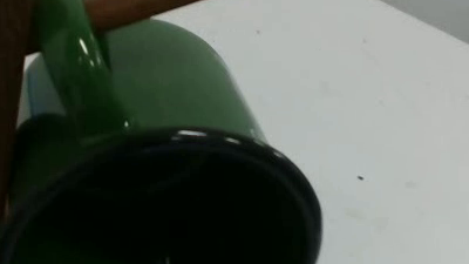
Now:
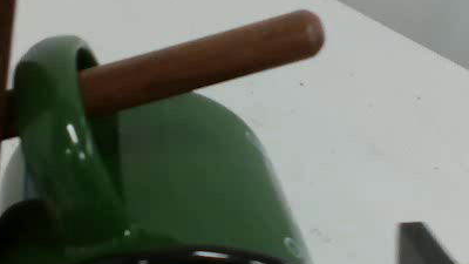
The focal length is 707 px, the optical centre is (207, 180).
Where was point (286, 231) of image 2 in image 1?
[250, 124]
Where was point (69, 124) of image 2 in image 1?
[80, 39]
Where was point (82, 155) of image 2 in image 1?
[92, 62]
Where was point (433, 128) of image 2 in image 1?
[374, 68]
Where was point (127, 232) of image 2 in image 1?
[126, 124]
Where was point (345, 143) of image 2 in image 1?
[296, 84]
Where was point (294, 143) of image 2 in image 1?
[251, 85]
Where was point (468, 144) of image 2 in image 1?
[405, 81]
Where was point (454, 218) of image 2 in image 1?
[394, 144]
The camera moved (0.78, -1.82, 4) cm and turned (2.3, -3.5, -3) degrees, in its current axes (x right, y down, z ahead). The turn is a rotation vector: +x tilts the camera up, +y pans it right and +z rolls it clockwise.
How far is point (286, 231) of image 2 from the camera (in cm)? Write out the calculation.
In image 1: (250, 124)
Lens distortion: small
With the camera's turn undone = (250, 124) rotated by (-2.3, 3.5, 3) degrees = (296, 156)
Disparity in y = 156 - 231 = -75 px
Pixels from centre = 156 - 180 = -24 px
Depth = (focal length × move down - pixels from centre × move ahead) / disparity = (707 × (-1.82) - (-24) × 4) / (-75) = (-1286.74 - (-96)) / (-75) = -1190.74 / (-75) = 15.9 cm
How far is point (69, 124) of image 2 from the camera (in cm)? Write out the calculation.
In image 1: (80, 39)
Lens distortion: small
With the camera's turn undone = (80, 39) rotated by (-2.3, 3.5, 3) degrees = (132, 64)
Disparity in x = 132 - 69 = 63 px
Pixels from centre = 132 - 207 = -75 px
Depth = (focal length × move right - pixels from centre × move ahead) / disparity = (707 × 0.78 - (-75) × 4) / 63 = (551.46 - (-300)) / 63 = 851.46 / 63 = 13.5 cm
